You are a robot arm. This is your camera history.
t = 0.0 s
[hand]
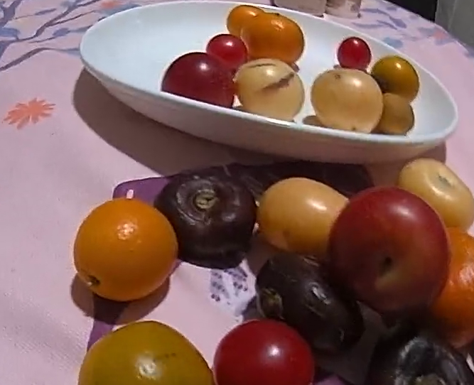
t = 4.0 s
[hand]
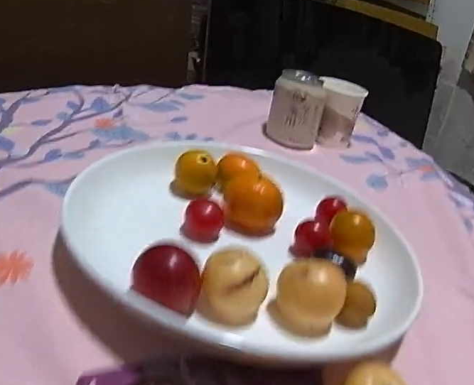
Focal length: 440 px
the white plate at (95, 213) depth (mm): 290
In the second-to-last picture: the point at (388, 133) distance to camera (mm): 256
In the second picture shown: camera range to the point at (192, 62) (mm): 1400
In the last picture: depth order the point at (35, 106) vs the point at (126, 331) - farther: point at (35, 106)
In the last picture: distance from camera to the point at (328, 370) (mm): 238
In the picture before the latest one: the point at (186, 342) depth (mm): 112
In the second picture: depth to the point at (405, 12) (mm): 1652
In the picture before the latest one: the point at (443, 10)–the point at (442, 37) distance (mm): 1413
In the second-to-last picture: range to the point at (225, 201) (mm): 175
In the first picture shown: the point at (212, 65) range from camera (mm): 224
